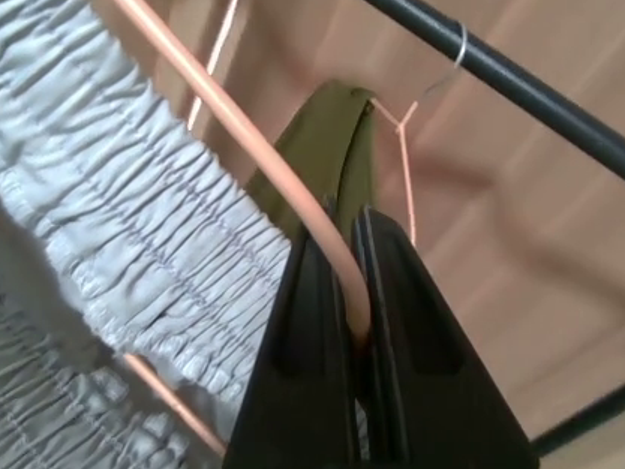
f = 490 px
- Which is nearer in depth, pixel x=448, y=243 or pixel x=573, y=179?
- Pixel x=573, y=179
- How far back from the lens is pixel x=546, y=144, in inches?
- 21.1 in
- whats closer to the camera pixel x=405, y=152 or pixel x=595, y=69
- Pixel x=595, y=69
